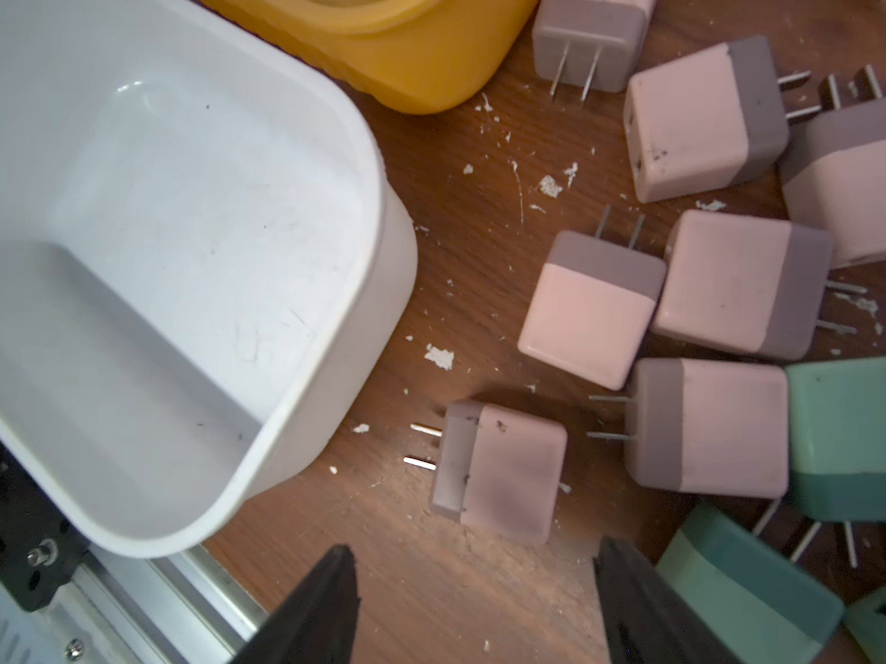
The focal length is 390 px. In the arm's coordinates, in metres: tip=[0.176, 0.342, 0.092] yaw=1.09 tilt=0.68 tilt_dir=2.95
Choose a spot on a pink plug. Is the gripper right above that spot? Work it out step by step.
Pink plug: at (500, 470)
Spot straight below the gripper: (499, 516)
Error right in the image: about 0.001 m
Error up in the image: about 0.016 m
Image right, in the arm's axes = (cos(yaw), sin(yaw)) = (cos(1.09), sin(1.09)) = (0.462, 0.887)
Image up, in the arm's axes = (-sin(yaw), cos(yaw)) = (-0.887, 0.462)
Move = error right * image right + error up * image up = 0.001 * (0.462, 0.887) + 0.016 * (-0.887, 0.462) = (-0.014, 0.008) m
Target = tip + move = (0.176, 0.342) + (-0.014, 0.008) = (0.162, 0.350) m
Length of the move = sqrt((-0.014)^2 + 0.008^2) = 0.016 m
Lined up (within 0.02 m)? 0.016 < 0.02, so yes
